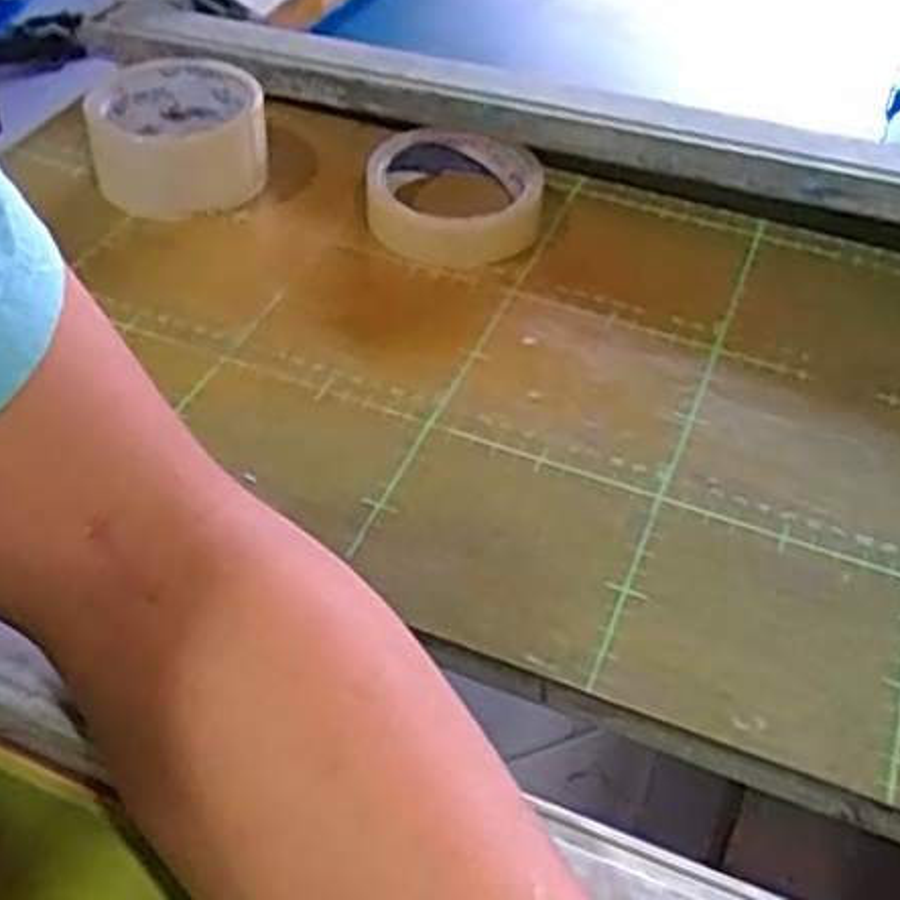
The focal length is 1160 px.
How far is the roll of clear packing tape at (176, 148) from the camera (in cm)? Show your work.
Endpoints: (86, 138), (267, 138)
Physical span ≈ 9.7 cm
Apparent span = 267 - 86 = 181 px
Depth = focal length · physical span / apparent span = 1160 · 9.7 / 181 = 62.2 cm
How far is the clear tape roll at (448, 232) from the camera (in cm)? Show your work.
Endpoints: (365, 199), (543, 199)
Physical span ≈ 9.3 cm
Apparent span = 543 - 365 = 178 px
Depth = focal length · physical span / apparent span = 1160 · 9.3 / 178 = 60.6 cm
